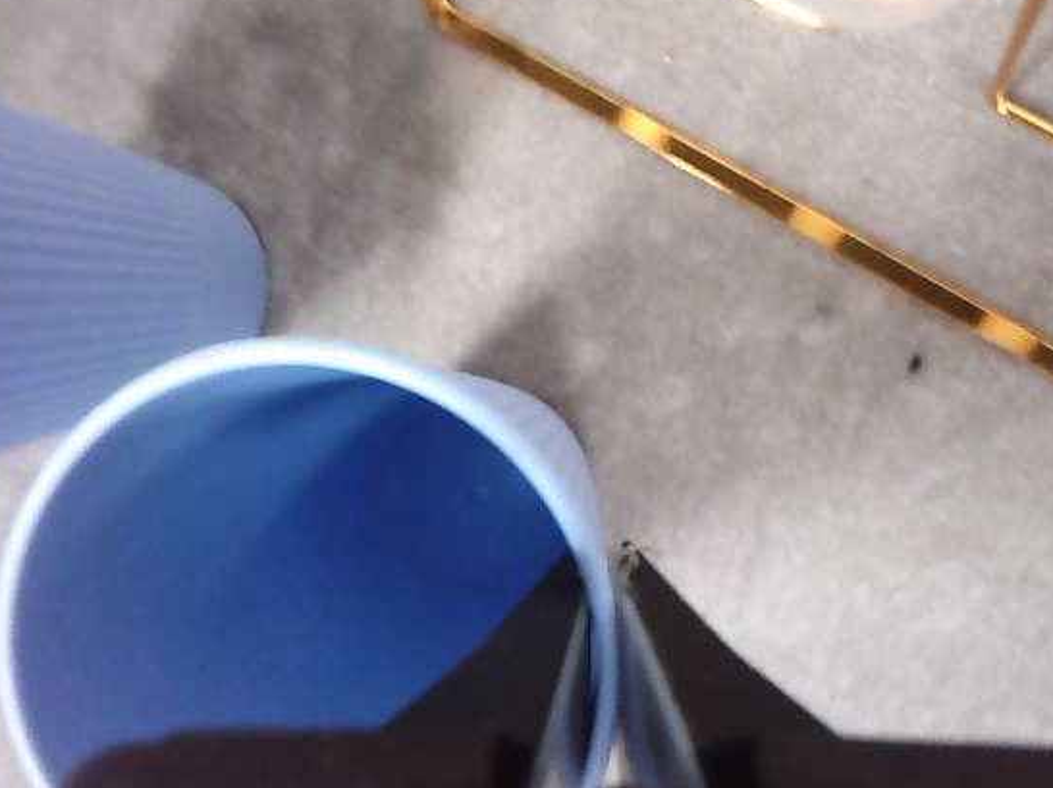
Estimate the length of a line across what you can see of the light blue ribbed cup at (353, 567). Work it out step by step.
Real size ≈ 7.9 cm
Edge pixels: (4, 569), (606, 567)
Apparent size = sqrt((606 - 4)^2 + (569 - 567)^2) = 602 px
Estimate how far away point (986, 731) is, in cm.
20.3
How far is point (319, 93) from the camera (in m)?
0.218
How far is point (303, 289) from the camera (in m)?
0.225
